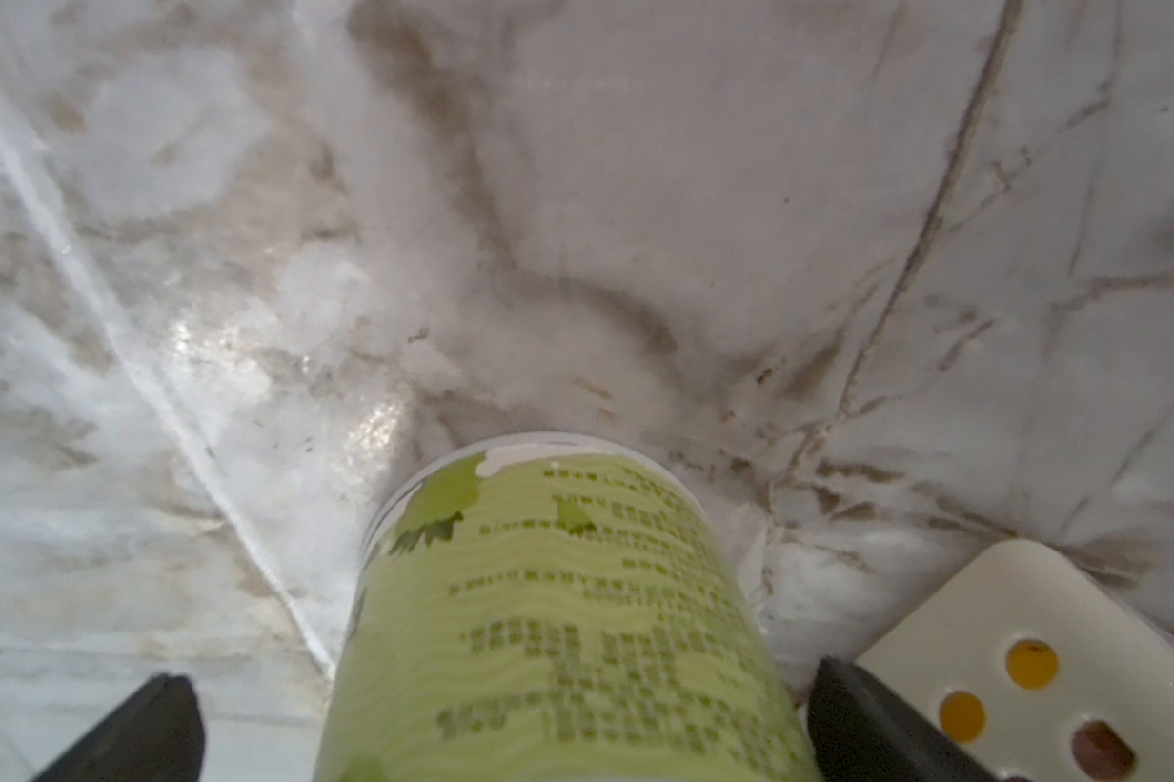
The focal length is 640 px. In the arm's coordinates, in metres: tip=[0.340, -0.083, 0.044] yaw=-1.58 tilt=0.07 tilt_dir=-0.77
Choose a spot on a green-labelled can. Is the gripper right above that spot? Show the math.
Green-labelled can: at (552, 665)
Going straight down, the gripper lands at: (498, 542)
Error right in the image ≈ 0.004 m
Error up in the image ≈ 0.027 m, ignoring height (the point only appears below the landing spot because of the viewpoint)
Image right, in the arm's axes = (cos(yaw), sin(yaw)) = (cos(-1.58), sin(-1.58)) = (-0.009, -1.000)
Image up, in the arm's axes = (-sin(yaw), cos(yaw)) = (1.000, -0.009)
Move = error right · image right + error up · image up = 0.004 · (-0.009, -1.000) + 0.027 · (1.000, -0.009) = (0.027, -0.004) m
Goal = tip + move = (0.340, -0.083) + (0.027, -0.004) = (0.367, -0.087) m
Distance to move = √(0.027² + (-0.004)²) = 0.027 m
Lined up (within 0.02 m)? 0.027 ≥ 0.02, so no
